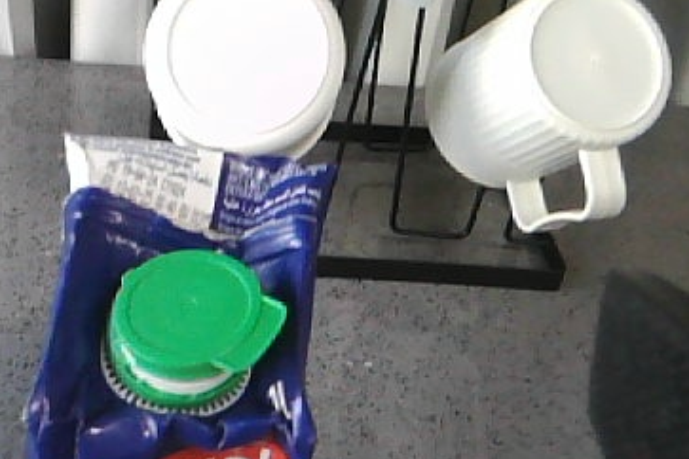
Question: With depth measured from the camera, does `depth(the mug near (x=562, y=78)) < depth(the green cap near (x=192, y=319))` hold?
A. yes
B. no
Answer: B. no

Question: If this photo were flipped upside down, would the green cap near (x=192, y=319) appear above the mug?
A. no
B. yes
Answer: B. yes

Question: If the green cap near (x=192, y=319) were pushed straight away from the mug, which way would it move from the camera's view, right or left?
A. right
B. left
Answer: B. left

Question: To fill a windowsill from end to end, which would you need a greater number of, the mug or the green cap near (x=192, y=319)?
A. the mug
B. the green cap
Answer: B. the green cap

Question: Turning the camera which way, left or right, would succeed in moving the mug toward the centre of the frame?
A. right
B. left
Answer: A. right

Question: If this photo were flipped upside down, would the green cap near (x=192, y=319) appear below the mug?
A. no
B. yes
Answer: A. no

